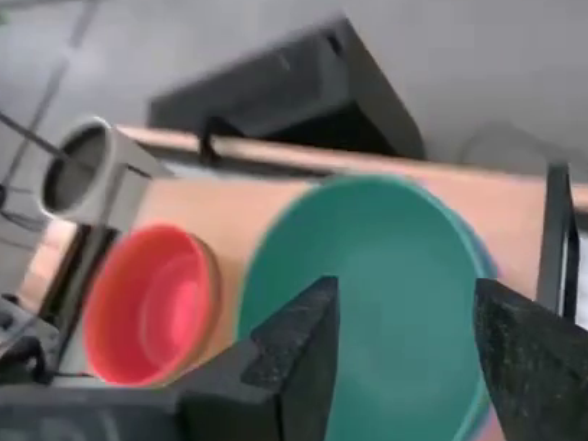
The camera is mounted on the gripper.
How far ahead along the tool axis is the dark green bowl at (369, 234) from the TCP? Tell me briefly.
6.6 inches in the pointing direction.

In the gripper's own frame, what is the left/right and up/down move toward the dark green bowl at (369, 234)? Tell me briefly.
Move 0.3 inches to the left and 2.1 inches down.

